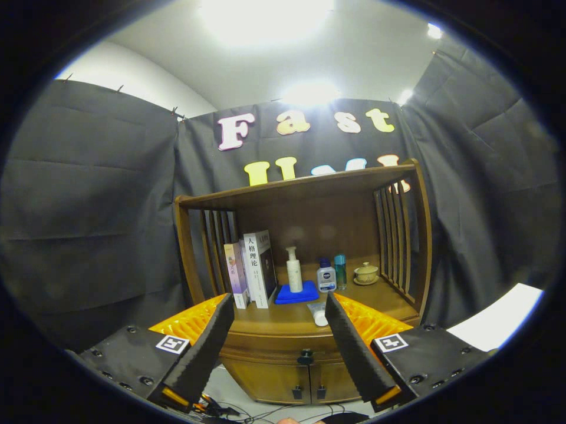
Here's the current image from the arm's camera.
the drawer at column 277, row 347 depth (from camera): 35 cm
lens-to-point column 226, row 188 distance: 112 cm
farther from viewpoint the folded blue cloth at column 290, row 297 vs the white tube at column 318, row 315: The folded blue cloth
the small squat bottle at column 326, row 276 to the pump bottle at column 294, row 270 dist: 11 cm
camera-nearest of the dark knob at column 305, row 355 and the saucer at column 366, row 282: The dark knob
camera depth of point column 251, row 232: 53 cm
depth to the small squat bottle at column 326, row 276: 57 cm
